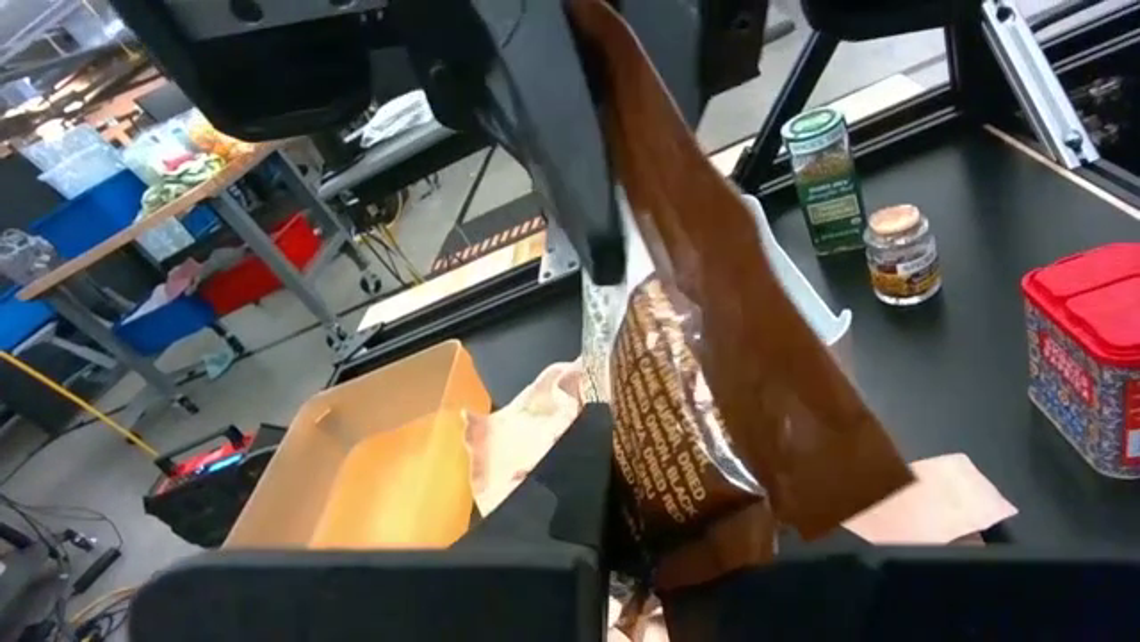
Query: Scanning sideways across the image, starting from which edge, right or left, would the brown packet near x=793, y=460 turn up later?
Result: left
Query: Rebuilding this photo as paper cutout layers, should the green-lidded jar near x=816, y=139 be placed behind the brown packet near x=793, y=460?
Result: yes
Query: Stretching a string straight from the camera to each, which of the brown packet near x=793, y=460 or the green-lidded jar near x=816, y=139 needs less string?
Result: the brown packet
